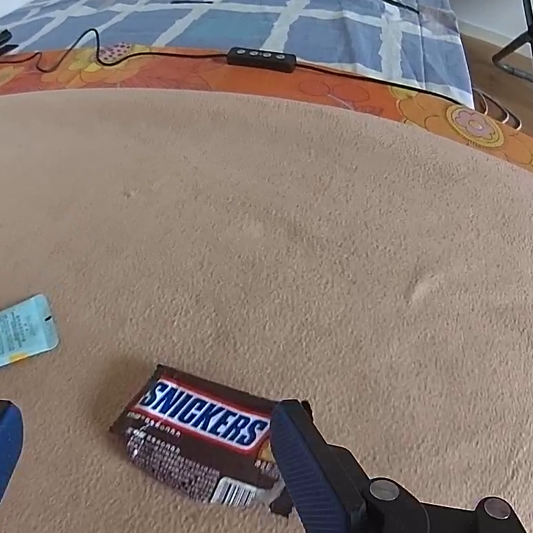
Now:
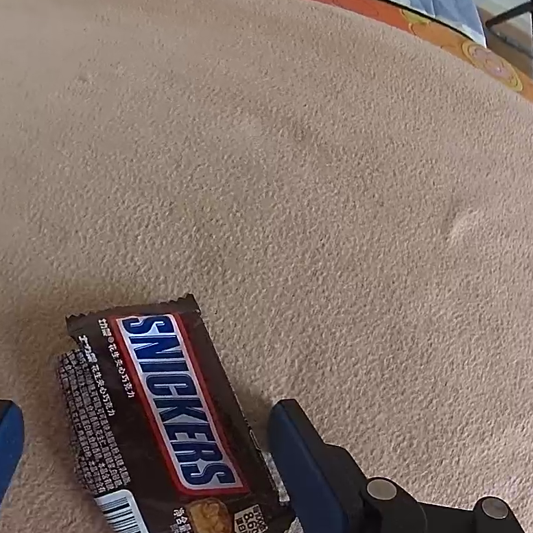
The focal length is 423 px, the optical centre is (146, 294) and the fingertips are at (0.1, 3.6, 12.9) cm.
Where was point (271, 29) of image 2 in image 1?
[272, 138]
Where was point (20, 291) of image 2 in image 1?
[92, 363]
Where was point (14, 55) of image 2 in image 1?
[69, 171]
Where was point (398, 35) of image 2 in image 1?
[379, 124]
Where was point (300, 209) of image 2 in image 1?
[290, 293]
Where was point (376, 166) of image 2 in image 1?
[352, 250]
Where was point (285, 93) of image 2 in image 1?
[282, 196]
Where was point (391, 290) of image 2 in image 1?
[359, 347]
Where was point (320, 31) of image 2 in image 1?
[311, 135]
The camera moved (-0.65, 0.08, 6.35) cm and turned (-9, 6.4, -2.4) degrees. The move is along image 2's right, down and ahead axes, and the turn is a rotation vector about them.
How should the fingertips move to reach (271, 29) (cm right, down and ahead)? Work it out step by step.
Same point in image 1: (272, 138)
Lens distortion: too large to triangulate
Depth by eye ~ 19.5 cm
Right of the camera ~ 7.0 cm
Down from the camera ~ -14.8 cm
Offset = (right, down, depth) - fingertips = (7.0, -14.8, 19.5) - (0.1, 3.6, 12.9) = (6.9, -18.4, 6.6) cm
Would closing now pinch that exact spot? no
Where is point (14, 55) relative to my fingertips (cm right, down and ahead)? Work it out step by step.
Same point in image 1: (69, 171)
Lens distortion: too large to triangulate
Depth by eye ~ 21.2 cm
Right of the camera ~ -7.8 cm
Down from the camera ~ -14.1 cm
Offset = (right, down, depth) - fingertips = (-7.8, -14.1, 21.2) - (0.1, 3.6, 12.9) = (-7.9, -17.7, 8.3) cm
Would closing now pinch that exact spot? no
